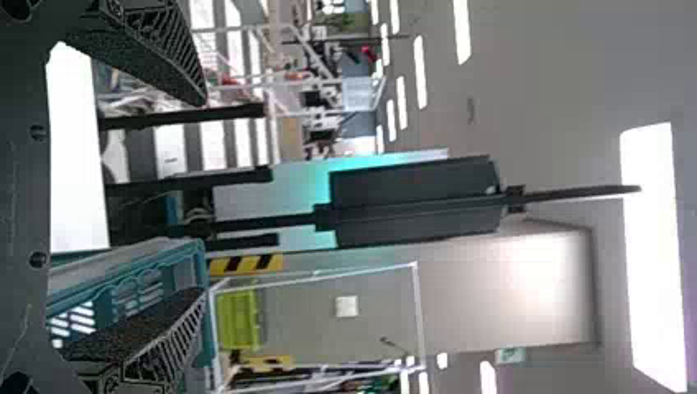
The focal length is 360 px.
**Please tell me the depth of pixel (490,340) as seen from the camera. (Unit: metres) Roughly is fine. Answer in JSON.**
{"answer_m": 2.2}

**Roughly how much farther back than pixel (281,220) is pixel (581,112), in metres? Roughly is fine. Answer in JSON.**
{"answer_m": 0.9}

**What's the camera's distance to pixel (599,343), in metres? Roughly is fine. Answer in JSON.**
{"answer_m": 2.2}

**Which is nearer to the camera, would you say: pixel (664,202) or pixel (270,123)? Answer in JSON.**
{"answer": "pixel (664,202)"}

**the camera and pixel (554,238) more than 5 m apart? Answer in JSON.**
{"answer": false}

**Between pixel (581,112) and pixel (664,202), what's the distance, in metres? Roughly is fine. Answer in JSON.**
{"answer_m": 0.9}

